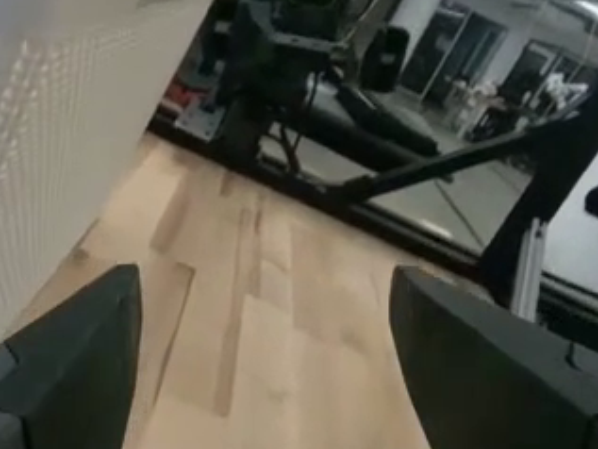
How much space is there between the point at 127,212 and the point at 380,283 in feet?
0.891

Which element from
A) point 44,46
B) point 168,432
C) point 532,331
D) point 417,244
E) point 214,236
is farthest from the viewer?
point 417,244

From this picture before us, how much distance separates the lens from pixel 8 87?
144 mm

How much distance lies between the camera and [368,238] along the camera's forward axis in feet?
2.462

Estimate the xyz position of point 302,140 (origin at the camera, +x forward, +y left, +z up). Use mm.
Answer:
(857, -3, 118)

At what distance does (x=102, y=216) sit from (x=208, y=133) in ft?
0.869

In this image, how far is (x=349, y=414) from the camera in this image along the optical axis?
42.8cm

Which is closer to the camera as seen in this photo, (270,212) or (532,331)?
(532,331)

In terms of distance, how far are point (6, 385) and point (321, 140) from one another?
0.791 meters

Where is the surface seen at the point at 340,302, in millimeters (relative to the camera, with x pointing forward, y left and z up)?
(565, -35, -70)

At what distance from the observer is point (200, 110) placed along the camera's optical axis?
2.428 feet

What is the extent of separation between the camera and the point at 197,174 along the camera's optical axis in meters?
0.668

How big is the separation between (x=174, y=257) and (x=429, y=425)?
0.414 metres

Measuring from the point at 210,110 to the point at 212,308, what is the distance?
0.355 metres

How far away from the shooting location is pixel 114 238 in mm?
470

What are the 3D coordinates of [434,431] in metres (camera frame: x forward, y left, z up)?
(0.095, -0.019, -0.030)

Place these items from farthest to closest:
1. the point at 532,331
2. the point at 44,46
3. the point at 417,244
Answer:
the point at 417,244, the point at 44,46, the point at 532,331

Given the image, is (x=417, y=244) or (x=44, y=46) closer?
(x=44, y=46)

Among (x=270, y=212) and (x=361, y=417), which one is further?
(x=270, y=212)

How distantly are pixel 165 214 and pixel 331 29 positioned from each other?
234 mm

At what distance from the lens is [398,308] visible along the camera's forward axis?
0.106m

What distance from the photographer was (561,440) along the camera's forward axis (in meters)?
0.068

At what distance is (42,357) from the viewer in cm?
6.8
